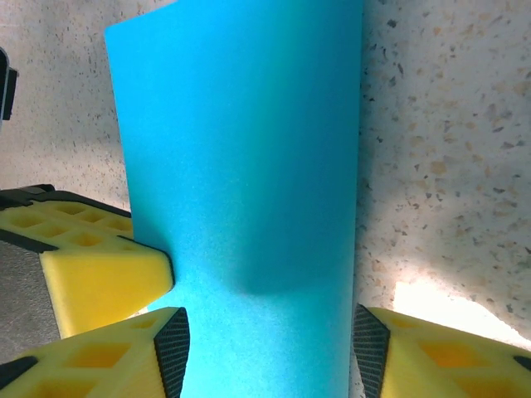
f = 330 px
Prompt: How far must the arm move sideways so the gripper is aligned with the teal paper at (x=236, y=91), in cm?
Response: Left by 1.0 centimetres.

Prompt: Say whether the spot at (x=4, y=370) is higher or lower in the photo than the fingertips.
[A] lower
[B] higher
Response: A

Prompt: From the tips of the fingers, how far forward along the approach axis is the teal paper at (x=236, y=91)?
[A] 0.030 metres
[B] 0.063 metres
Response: A

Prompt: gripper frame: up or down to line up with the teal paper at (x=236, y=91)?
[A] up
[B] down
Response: A

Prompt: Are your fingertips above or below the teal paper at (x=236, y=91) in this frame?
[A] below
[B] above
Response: A

